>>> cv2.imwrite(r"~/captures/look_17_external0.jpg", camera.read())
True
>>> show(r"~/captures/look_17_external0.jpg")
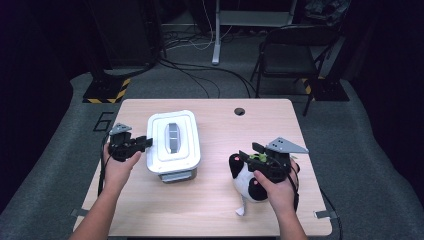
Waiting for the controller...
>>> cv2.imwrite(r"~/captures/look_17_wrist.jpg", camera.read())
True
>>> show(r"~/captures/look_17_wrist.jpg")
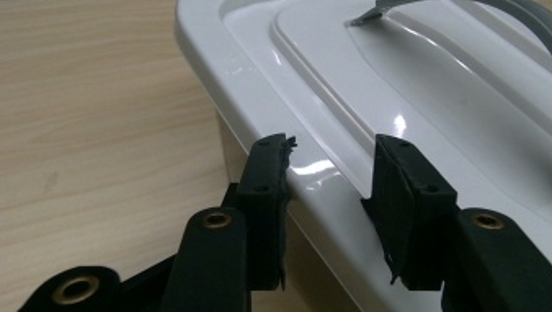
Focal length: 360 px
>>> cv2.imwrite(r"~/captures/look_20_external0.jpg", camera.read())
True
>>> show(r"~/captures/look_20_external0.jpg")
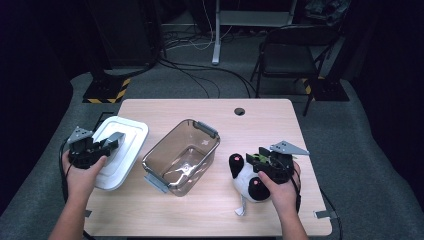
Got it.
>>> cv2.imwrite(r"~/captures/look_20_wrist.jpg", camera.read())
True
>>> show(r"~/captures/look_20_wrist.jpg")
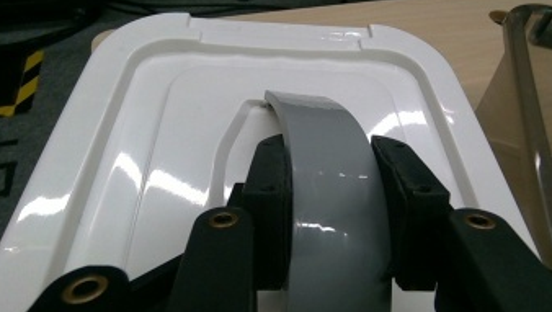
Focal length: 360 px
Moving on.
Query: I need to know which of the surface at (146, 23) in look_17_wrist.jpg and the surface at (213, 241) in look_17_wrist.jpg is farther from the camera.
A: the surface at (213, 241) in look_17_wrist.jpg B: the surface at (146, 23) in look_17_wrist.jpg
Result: B
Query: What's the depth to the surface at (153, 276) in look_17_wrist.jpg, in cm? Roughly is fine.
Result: 7 cm
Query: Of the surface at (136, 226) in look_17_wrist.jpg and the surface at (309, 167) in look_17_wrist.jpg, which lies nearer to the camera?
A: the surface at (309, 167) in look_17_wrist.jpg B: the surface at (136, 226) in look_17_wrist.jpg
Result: A
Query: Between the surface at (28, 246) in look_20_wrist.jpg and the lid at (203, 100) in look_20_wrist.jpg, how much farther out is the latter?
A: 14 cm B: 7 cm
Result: B
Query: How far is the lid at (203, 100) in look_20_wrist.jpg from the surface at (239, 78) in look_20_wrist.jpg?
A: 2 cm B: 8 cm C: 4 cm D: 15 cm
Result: A
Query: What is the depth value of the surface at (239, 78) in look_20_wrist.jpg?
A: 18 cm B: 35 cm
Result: A
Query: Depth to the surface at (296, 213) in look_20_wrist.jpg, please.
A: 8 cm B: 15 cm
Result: A
